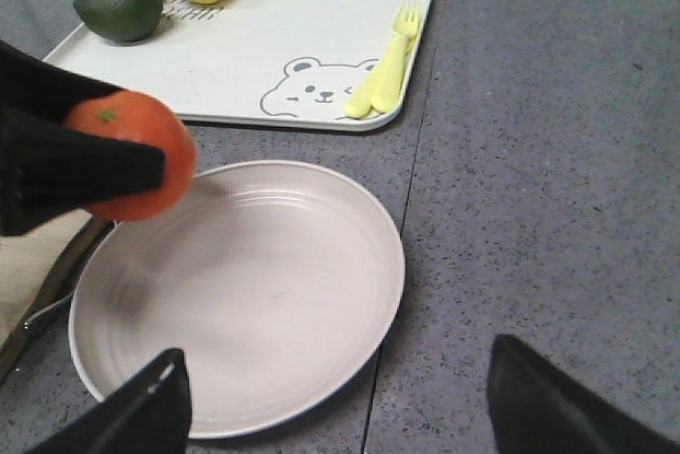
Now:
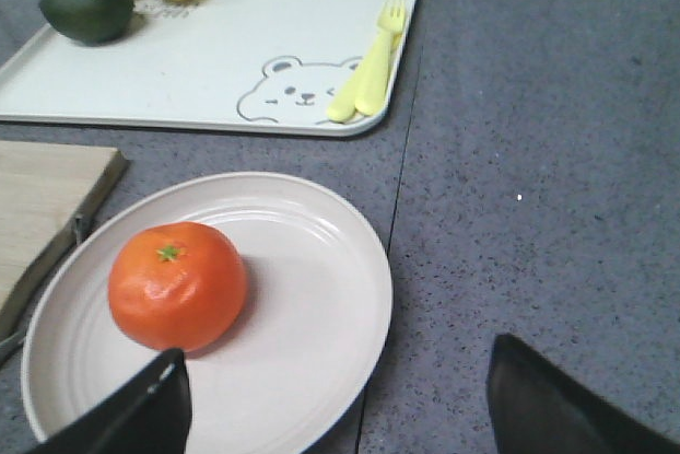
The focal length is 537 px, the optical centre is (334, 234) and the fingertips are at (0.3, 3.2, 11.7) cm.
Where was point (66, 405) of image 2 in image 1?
[108, 363]
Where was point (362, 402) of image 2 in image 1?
[375, 365]
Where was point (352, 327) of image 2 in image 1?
[367, 301]
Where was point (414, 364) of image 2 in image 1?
[424, 334]
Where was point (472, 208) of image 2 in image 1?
[480, 198]
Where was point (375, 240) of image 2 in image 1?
[390, 225]
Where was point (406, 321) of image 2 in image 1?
[416, 297]
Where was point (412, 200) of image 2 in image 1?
[424, 190]
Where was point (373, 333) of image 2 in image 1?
[385, 308]
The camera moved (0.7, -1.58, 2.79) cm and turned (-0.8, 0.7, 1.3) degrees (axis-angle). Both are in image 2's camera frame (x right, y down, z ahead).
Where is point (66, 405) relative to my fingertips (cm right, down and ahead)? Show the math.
Match in image 1: (108, 363)
Lens distortion: small
Without the rotation = (108, 363) rotated by (0.8, -0.7, -1.3) degrees = (104, 361)
Disparity in y = 361 − 405 = -44 px
Pixels from centre = 361 − 234 = 127 px
Depth = (focal length × move down − pixels from centre × move ahead) ÷ disparity = (537 × (-1.58) − 127 × 2.79) ÷ (-44) = (-848.46 − 354.33) ÷ (-44) = -1202.79 ÷ (-44) = 27.3 cm
Right of the camera ≈ -13.5 cm
Down from the camera ≈ 8.6 cm
From the fingertips = (right, down, depth) − fingertips = (-13.5, 8.6, 27.3) − (0.3, 3.2, 11.7) = (-13.8, 5.4, 15.6) cm
Is that point where the fingertips would close? no
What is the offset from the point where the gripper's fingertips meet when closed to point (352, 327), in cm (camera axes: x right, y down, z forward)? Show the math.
Match in image 1: (367, 301)
Lens distortion: small
Without the rotation = (367, 301) rotated by (0.8, -0.7, -1.3) degrees = (362, 293)
Disparity in y = 293 − 327 = -34 px
Pixels from centre = 293 − 234 = 59 px
Depth = (focal length × move down − pixels from centre × move ahead) ÷ disparity = (537 × (-1.58) − 59 × 2.79) ÷ (-34) = (-848.46 − 164.61) ÷ (-34) = -1013.07 ÷ (-34) = 29.8 cm
Right of the camera = (x − centre x) × depth ÷ focal length = (352 − 334) × 29.8 ÷ 537 = 1.0 cm
Down from the camera = (y − centre y) × depth ÷ focal length = (327 − 234) × 29.8 ÷ 537 = 5.2 cm
From the fingertips = (right, down, depth) − fingertips = (1.0, 5.2, 29.8) − (0.3, 3.2, 11.7) = (0.7, 2.0, 18.1) cm
Is that point where the fingertips would close? no
